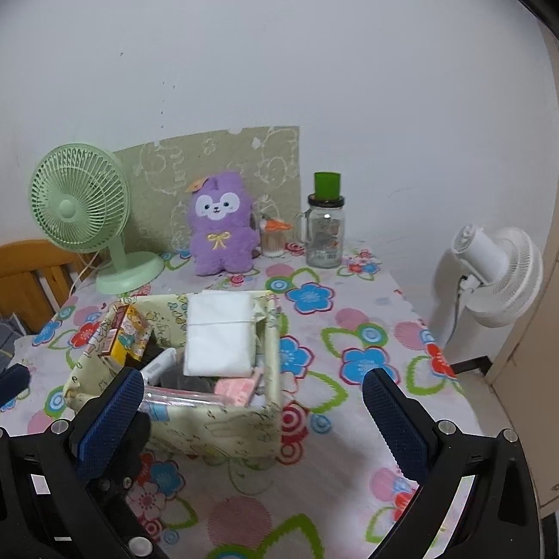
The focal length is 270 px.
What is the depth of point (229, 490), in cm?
19.9
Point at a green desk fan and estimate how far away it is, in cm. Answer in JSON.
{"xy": [78, 185], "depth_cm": 33.9}
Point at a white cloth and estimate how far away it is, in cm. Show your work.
Location: (219, 334)
Edge pixels: (218, 376), (223, 291)
Size in the image = sqrt((223 - 218)^2 + (376 - 291)^2) = 85 px
Physical size ≈ 8.7 cm
Distance = focal length * physical size / size in the image = 270 * 8.7 / 85 = 27.6 cm
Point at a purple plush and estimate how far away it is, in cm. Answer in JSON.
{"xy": [224, 239], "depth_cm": 50.1}
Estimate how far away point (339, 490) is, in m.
0.19
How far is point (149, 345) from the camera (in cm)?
31.2
